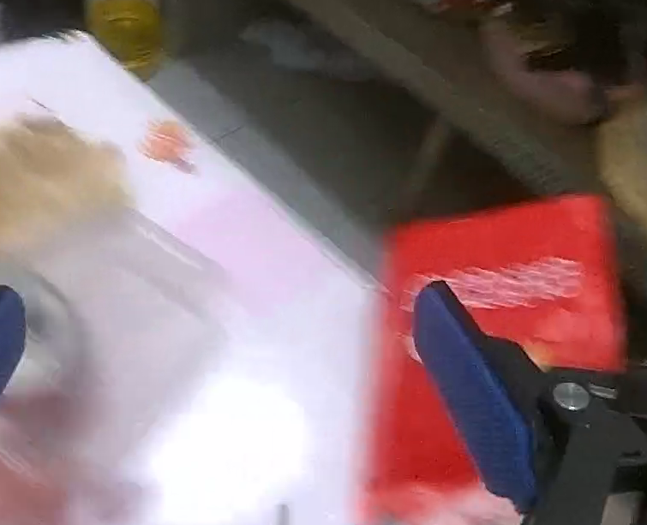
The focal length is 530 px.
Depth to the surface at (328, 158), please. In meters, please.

It's roughly 1.056 m from the lens.

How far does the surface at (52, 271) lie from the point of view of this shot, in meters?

Depth: 0.301 m.

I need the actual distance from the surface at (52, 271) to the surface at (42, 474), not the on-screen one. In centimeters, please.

Approximately 13.1 cm.

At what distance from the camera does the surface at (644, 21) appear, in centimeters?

Approximately 72.5 cm.

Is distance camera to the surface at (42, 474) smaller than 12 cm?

nope

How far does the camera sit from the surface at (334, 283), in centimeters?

I'd say 34.4 cm.

